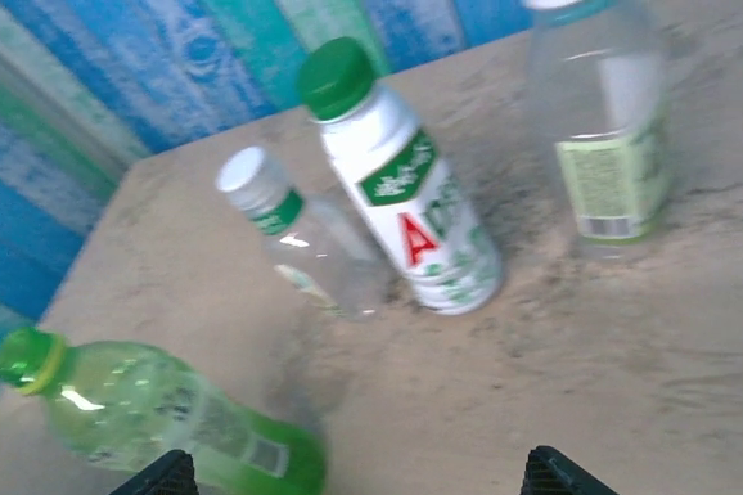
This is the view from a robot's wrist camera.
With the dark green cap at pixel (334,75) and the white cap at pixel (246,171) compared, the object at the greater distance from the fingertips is the white cap.
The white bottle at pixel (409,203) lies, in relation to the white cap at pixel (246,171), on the right side of it in the image.
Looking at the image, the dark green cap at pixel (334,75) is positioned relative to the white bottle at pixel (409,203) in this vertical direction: up.
